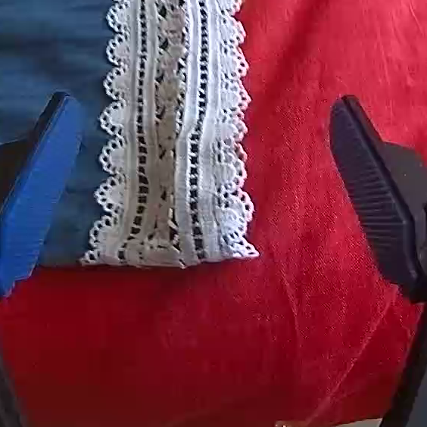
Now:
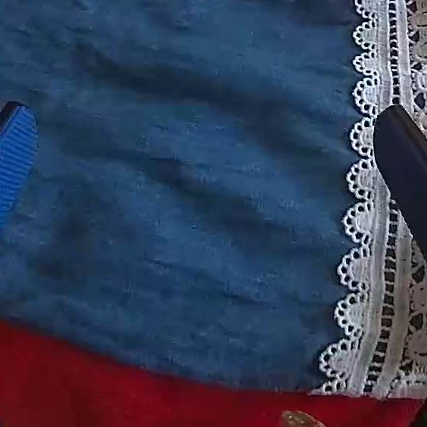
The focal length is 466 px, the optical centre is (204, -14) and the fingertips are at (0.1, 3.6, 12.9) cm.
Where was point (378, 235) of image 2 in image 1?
[130, 126]
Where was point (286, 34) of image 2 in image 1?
out of view
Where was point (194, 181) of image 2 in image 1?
out of view
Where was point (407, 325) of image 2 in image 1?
[158, 199]
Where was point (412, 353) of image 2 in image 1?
[159, 222]
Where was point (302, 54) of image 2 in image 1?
out of view
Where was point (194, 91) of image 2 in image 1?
out of view
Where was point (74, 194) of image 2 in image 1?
out of view
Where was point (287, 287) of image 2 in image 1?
[59, 180]
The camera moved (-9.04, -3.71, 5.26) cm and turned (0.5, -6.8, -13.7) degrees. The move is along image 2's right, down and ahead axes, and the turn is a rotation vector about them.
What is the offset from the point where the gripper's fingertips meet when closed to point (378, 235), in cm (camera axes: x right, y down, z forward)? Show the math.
Same point in image 1: (130, 126)
Lens distortion: too large to triangulate
Estimated depth ≈ 15.1 cm
Right of the camera ≈ 6.7 cm
Down from the camera ≈ 9.6 cm
Offset = (right, down, depth) − fingertips = (6.7, 9.6, 15.1) − (0.1, 3.6, 12.9) = (6.6, 6.0, 2.2) cm
Between the fingers? no
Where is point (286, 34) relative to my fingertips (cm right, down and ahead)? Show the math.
Same point in image 1: out of view, so can't triangulate
Estimated depth ≈ 22.7 cm
Right of the camera = (x − centre x) × depth / focal length = (286 − 204) × 22.7 / 466 = 4.0 cm
Down from the camera = (y − centre y) × depth / focal length = (34 − (-14)) × 22.7 / 466 = 2.3 cm
Offset = (right, down, depth) − fingertips = (4.0, 2.3, 22.7) − (0.1, 3.6, 12.9) = (3.9, -1.3, 9.8) cm
Between the fingers? no
